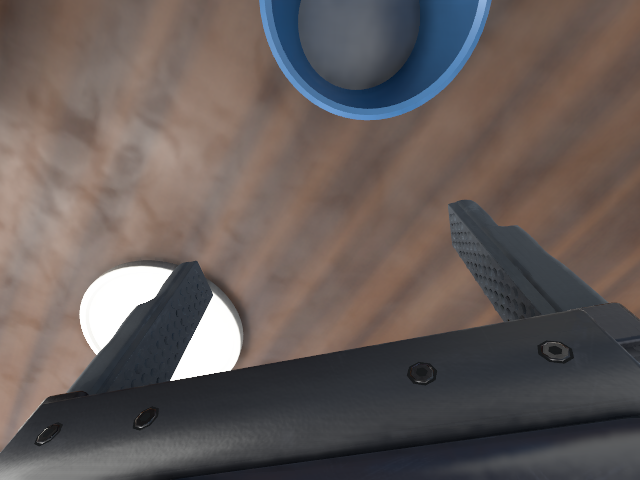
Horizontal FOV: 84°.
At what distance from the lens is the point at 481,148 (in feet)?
0.717

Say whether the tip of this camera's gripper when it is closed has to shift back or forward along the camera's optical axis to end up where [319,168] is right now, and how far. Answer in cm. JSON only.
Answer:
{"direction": "forward", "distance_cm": 7.2}

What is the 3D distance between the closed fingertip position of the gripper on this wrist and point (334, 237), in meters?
0.094

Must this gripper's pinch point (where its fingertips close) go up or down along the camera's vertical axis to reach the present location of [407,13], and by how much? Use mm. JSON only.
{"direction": "up", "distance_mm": 123}

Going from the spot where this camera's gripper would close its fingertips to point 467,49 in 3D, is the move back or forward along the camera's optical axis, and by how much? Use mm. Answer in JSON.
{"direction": "back", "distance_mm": 36}

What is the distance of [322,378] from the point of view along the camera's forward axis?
63 millimetres

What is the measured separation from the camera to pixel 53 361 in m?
0.312

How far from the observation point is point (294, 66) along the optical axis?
129mm

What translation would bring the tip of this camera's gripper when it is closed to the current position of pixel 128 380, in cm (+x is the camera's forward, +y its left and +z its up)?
(-5.3, 5.7, -3.6)

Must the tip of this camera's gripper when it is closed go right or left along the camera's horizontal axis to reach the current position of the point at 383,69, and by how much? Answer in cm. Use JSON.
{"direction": "right", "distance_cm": 3.4}

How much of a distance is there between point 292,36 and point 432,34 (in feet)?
0.210

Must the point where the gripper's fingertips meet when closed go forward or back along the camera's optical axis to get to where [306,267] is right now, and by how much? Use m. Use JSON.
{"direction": "forward", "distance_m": 0.105}

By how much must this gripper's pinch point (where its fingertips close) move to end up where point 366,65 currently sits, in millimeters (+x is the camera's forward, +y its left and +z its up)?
(39, -25, 102)

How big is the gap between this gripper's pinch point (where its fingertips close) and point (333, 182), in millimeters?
87

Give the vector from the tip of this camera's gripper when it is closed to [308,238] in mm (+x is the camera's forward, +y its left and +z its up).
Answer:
(94, 9, 7)

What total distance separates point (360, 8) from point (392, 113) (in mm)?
91

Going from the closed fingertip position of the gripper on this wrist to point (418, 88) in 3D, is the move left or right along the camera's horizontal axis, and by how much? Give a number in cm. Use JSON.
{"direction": "right", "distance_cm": 3.7}

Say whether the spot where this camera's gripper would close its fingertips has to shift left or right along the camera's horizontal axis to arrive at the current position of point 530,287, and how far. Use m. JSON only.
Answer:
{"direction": "right", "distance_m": 0.052}

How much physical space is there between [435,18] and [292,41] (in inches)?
2.58

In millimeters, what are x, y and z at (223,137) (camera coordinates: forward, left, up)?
(221, 60, 64)
